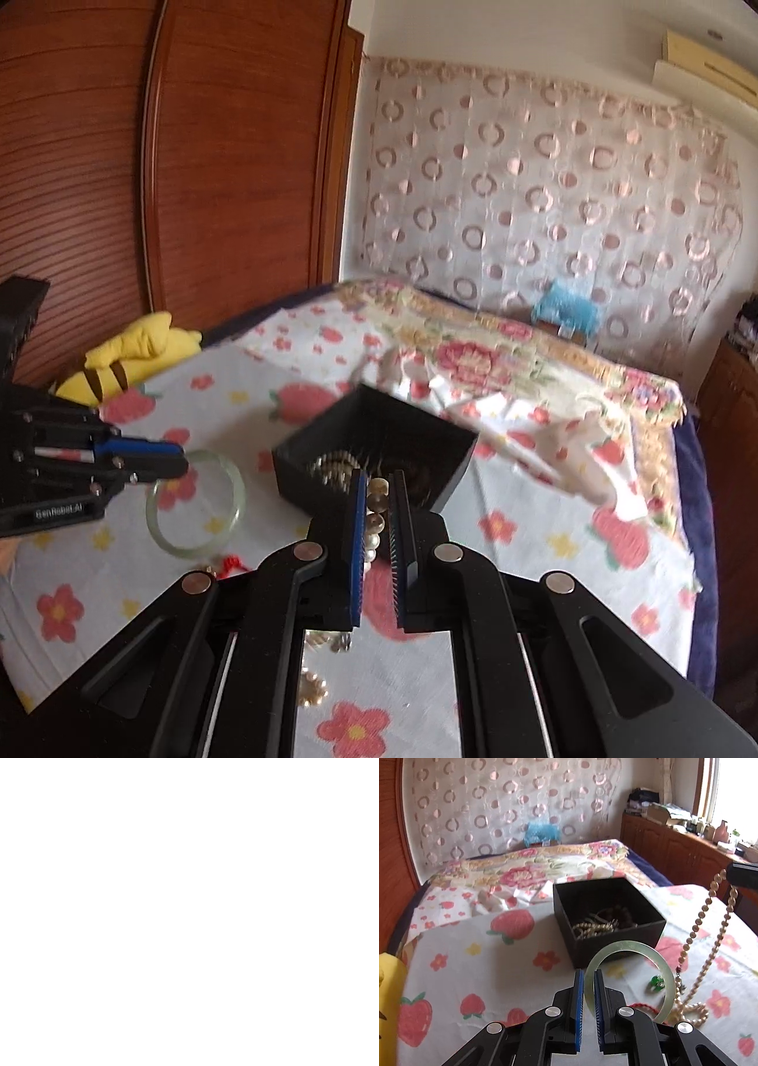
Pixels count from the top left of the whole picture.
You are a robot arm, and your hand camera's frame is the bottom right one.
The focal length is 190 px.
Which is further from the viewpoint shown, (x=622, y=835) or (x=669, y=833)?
(x=622, y=835)

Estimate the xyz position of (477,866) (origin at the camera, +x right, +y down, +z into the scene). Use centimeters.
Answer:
(-63.0, -31.7, 116.8)

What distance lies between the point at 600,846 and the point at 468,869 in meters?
0.967

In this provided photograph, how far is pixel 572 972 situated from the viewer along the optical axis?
0.755 feet

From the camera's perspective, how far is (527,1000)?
199mm

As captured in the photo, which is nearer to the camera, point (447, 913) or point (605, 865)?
point (447, 913)

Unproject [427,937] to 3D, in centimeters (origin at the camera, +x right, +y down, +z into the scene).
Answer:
(-26.9, 4.0, 28.1)

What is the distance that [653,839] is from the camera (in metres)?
1.648

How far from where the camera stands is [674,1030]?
2.27 inches

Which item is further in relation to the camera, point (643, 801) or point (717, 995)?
point (643, 801)

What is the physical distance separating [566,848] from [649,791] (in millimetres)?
1343

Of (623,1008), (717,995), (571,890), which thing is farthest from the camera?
(571,890)

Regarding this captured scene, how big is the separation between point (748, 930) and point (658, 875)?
853mm

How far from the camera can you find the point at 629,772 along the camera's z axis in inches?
66.77

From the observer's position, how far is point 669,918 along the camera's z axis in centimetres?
31.4

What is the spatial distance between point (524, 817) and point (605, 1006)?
207.4cm

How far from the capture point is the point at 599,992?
9.1 centimetres

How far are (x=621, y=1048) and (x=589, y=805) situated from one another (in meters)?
2.190

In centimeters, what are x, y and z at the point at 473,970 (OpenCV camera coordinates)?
(-13.4, 7.8, 23.0)

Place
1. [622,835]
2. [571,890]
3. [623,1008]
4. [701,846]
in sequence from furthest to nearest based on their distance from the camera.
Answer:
[622,835], [701,846], [571,890], [623,1008]

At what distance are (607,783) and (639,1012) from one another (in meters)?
2.262

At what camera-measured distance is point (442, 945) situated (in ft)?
0.877

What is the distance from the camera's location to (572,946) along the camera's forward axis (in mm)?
224
